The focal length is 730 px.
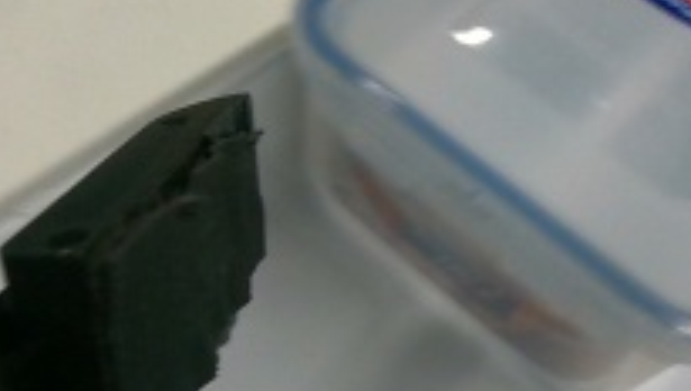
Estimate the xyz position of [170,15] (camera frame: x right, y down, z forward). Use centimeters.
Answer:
(-5.2, -5.5, 22.9)

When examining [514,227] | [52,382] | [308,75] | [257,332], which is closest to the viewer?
[52,382]

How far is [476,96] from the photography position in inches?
6.05

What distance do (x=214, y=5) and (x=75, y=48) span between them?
0.134 ft

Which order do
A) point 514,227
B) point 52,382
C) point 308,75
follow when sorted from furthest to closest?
point 308,75 → point 514,227 → point 52,382

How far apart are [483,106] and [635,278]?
1.85 inches

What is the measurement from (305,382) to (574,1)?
115 mm

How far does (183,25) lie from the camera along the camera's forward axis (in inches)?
8.95

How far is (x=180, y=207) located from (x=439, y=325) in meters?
0.134

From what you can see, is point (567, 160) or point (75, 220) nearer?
point (75, 220)

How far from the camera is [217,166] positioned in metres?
0.086

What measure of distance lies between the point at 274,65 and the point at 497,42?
0.314 feet

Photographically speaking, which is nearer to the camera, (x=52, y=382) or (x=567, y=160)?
(x=52, y=382)

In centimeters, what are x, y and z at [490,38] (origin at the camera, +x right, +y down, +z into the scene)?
(3.3, -3.6, 16.2)

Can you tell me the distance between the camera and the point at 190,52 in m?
0.223

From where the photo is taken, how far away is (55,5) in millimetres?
225

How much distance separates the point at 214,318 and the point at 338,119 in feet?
0.278

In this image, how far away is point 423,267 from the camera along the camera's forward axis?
0.671ft

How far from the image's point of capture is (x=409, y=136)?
0.492 ft

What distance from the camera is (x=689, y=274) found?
0.137 metres

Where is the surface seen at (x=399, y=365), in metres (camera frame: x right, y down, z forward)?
(0.015, 0.044, 0.195)

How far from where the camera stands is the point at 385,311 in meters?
0.202

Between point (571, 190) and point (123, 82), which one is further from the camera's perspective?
point (123, 82)
